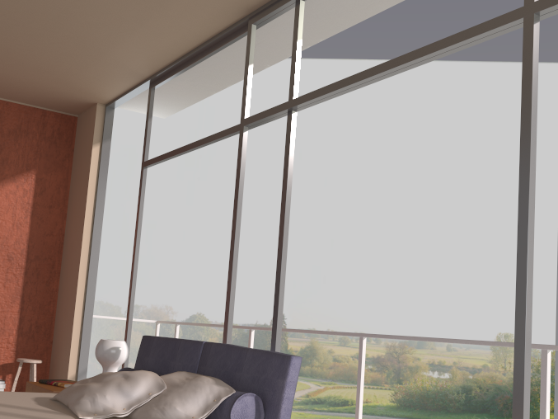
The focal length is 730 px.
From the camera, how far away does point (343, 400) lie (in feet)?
74.8

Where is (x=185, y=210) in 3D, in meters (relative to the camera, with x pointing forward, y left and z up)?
(24.34, 3.15, -0.04)

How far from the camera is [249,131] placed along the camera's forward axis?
24639 mm

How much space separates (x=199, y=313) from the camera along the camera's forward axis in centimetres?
2370

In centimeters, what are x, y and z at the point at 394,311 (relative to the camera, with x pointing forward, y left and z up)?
(2318, -361, -320)

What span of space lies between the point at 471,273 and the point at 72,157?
701 inches

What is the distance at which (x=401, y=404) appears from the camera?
22.6 m

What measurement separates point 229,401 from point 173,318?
2087 cm

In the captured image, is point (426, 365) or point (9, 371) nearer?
point (9, 371)

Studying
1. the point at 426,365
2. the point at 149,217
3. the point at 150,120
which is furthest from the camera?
the point at 149,217

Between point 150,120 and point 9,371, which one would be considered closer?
point 150,120

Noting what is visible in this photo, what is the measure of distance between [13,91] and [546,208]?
64.6 ft

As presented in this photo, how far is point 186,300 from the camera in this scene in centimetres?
2379

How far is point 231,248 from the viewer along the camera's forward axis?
4733mm

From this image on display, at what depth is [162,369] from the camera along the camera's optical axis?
429 cm

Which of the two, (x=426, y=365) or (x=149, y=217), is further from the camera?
(x=149, y=217)

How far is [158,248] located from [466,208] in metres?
10.0

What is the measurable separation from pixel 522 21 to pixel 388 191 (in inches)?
823

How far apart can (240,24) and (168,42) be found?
0.73 meters

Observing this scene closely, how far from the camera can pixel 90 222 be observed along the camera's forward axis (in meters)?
6.97

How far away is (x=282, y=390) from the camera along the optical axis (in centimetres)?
328

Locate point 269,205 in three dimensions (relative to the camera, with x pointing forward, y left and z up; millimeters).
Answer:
(24122, 332, 119)

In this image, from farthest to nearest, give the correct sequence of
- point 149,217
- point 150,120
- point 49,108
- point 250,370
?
point 149,217 > point 49,108 > point 150,120 > point 250,370
